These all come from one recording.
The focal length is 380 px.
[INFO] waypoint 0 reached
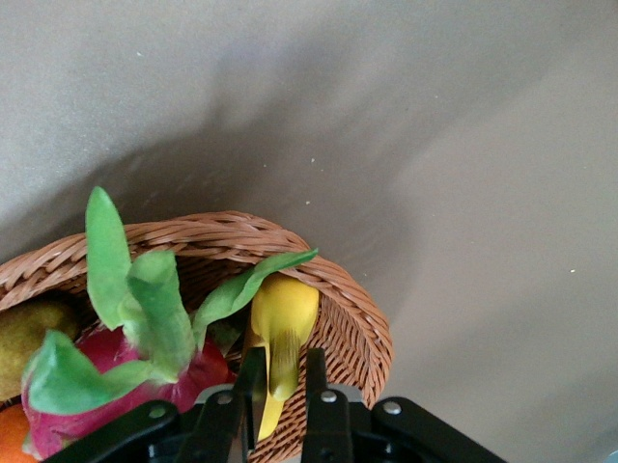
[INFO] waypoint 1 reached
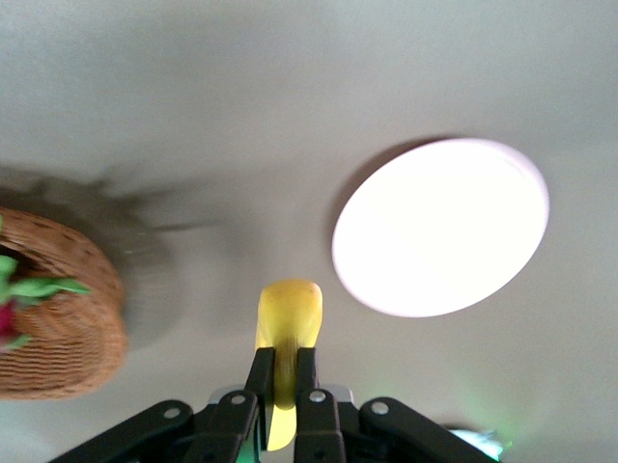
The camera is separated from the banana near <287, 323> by 16.8cm.
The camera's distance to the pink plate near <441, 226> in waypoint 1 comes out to 36.0cm.
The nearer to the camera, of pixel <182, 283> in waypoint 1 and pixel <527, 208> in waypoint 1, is pixel <527, 208> in waypoint 1.
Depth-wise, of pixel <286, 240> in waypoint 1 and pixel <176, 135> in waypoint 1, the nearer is pixel <176, 135> in waypoint 1.
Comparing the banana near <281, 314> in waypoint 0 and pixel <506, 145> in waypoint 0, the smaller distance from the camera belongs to the banana near <281, 314> in waypoint 0.
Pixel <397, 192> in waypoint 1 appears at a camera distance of 33.7cm.
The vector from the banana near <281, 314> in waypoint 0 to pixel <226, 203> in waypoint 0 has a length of 9.1cm.
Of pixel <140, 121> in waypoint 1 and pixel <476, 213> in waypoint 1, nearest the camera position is pixel <140, 121> in waypoint 1.
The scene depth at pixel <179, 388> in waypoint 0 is 18.6cm.
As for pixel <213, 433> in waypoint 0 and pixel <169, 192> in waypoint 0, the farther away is pixel <169, 192> in waypoint 0.
